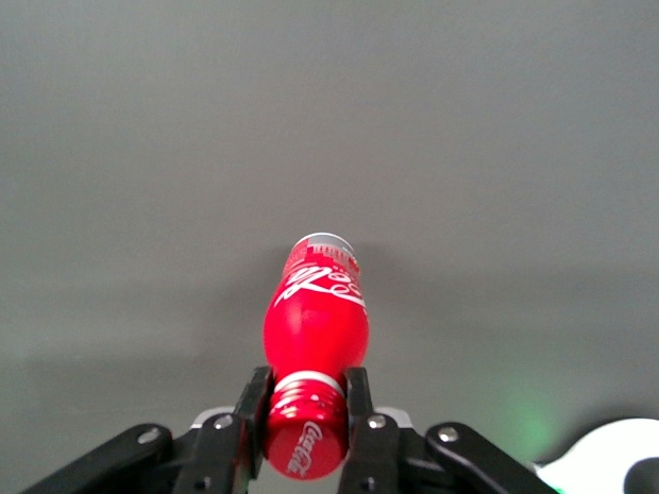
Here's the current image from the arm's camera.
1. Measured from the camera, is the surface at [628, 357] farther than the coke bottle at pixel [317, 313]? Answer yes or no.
Yes
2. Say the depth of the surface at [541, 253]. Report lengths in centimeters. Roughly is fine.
37cm
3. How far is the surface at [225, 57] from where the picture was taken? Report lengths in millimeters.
319mm
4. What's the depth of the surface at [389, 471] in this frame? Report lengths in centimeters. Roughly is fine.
8cm
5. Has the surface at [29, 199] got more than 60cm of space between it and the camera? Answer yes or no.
No
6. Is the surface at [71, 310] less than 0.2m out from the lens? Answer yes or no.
No
